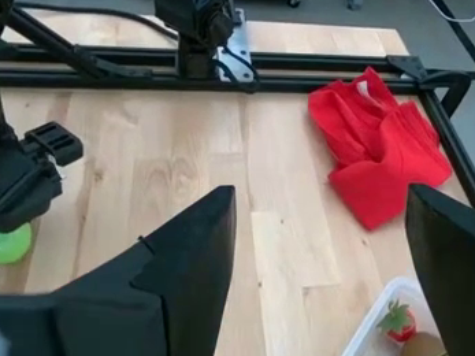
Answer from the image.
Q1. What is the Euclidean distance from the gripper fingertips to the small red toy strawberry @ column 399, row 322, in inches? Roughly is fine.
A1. Close to 16 inches.

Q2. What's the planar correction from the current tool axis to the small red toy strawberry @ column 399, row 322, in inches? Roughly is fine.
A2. It's 4 inches to the right and 11 inches down.

